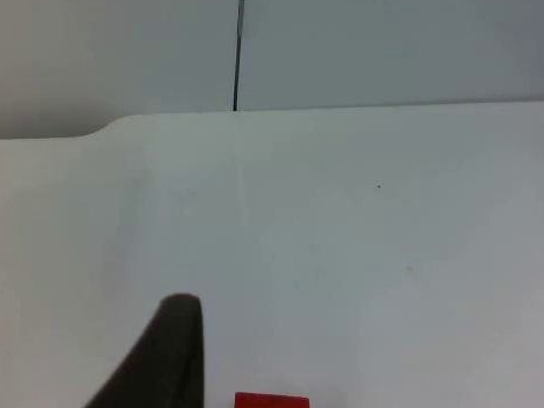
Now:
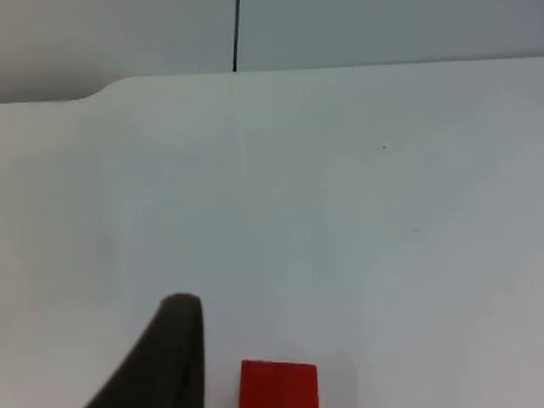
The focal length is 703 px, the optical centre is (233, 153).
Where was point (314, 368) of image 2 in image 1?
[306, 400]
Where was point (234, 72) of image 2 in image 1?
[235, 111]
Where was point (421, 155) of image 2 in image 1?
[417, 194]
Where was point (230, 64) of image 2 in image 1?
[231, 102]
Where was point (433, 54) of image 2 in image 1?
[429, 98]
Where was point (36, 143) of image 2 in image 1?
[40, 177]
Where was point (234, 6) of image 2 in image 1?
[235, 47]
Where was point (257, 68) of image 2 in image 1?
[258, 107]
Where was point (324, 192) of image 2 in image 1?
[321, 229]
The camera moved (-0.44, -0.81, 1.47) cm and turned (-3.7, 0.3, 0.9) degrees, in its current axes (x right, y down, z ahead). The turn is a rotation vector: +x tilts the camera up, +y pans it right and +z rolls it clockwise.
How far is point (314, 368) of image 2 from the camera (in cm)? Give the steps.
Match in image 1: (306, 400)
Lens distortion: small
With the camera's turn undone = (306, 400) rotated by (3.7, -0.3, -0.9) degrees = (304, 349)
Parallax in y = 349 - 368 = -19 px
Pixels from centre = 349 - 153 = 196 px
Depth = (focal length × move down - pixels from centre × move ahead) / parallax = (703 × (-0.81) - 196 × 1.47) / (-19) = (-569.43 - 288.12) / (-19) = -857.55 / (-19) = 45.1 cm
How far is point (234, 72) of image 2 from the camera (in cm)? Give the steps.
Match in image 1: (235, 111)
Lens distortion: small
With the camera's turn undone = (235, 111) rotated by (3.7, -0.3, -0.9) degrees = (230, 65)
Parallax in y = 65 - 72 = -7 px, too small to triangulate
Estimated depth ≈ 69.9 cm
